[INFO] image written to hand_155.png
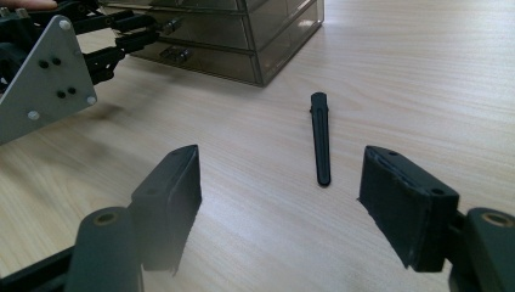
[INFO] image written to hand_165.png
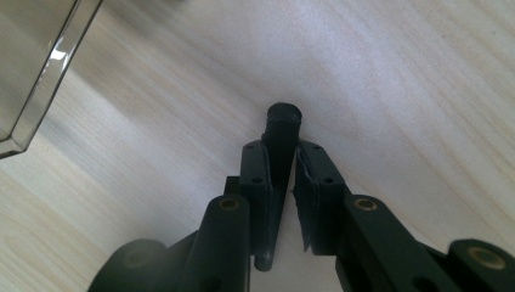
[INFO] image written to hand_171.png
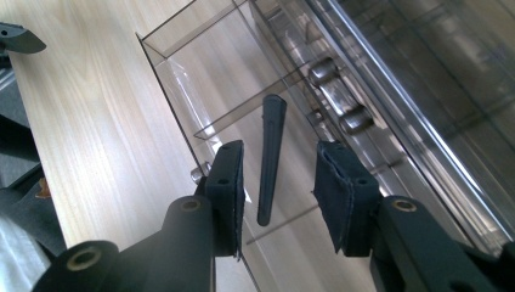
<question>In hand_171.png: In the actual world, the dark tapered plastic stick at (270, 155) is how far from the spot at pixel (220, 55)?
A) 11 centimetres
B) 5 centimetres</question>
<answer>A</answer>
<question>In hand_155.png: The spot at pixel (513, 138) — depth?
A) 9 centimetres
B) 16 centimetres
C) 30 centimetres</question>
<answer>B</answer>
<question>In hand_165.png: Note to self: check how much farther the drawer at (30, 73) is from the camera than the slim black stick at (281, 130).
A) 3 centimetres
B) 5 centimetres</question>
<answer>A</answer>
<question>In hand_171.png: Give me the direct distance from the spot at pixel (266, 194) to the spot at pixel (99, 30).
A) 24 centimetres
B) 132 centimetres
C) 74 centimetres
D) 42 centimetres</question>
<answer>A</answer>
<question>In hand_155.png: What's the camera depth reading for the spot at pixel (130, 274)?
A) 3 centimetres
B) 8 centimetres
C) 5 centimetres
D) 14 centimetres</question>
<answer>C</answer>
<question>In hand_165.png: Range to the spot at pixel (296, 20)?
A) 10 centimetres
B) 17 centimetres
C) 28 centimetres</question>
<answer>A</answer>
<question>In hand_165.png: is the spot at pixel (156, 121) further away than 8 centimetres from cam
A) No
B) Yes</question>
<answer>B</answer>
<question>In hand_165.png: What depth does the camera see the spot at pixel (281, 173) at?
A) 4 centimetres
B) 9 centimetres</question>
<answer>B</answer>
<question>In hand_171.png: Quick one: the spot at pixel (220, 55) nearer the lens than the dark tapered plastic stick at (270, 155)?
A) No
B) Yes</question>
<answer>A</answer>
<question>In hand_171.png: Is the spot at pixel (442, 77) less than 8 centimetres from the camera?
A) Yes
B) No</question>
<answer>B</answer>
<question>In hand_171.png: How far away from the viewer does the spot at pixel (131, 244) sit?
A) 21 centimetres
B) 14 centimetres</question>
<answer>A</answer>
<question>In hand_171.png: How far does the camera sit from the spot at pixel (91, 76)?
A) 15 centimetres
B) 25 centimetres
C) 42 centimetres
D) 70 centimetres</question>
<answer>B</answer>
